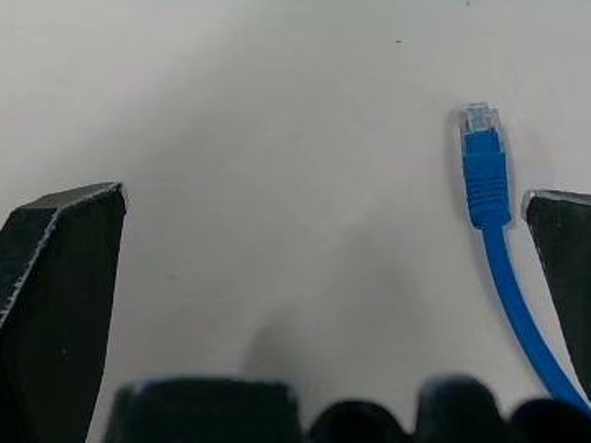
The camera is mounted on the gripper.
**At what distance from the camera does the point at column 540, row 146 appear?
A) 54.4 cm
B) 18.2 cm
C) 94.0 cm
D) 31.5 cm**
B)

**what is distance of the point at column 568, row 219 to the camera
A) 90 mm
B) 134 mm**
A)

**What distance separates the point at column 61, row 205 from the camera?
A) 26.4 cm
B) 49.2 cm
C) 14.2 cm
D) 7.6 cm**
D)

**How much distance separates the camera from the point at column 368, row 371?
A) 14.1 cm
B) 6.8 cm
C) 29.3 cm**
A)

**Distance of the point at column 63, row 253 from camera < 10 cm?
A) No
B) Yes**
B)

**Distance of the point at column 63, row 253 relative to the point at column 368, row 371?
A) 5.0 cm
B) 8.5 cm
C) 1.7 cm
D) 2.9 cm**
B)

